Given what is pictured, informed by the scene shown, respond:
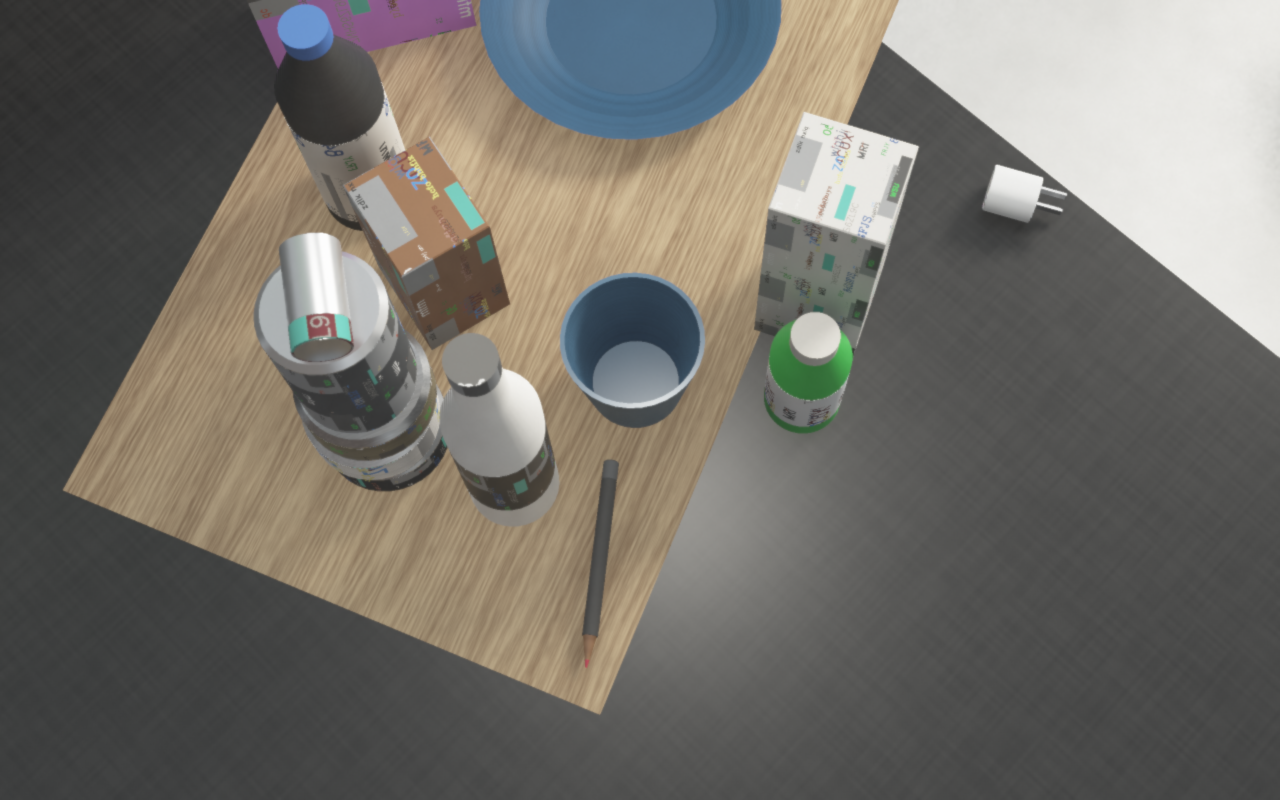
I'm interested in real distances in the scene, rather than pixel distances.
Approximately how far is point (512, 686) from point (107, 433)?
327 mm

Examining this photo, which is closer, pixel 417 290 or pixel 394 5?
pixel 417 290

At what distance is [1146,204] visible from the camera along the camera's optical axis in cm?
206.8

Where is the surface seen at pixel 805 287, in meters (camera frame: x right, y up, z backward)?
(0.103, 0.070, -0.980)

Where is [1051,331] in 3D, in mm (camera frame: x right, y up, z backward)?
(280, 47, -1069)

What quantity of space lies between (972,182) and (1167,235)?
105.0 cm

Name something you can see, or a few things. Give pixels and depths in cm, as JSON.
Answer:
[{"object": "can", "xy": [356, 376], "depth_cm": 86.2}]

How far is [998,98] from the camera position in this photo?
2.12m

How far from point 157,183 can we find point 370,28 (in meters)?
0.19

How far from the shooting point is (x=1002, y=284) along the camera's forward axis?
1.08m

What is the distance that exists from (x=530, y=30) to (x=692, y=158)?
0.16 metres

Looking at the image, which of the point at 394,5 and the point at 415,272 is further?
the point at 394,5

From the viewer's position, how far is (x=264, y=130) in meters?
1.14

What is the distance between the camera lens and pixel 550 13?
1.16 meters

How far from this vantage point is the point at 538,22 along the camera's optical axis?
3.780 ft

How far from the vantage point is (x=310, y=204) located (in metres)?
1.11

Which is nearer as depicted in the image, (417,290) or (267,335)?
(267,335)

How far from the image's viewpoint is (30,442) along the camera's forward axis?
41.75 inches
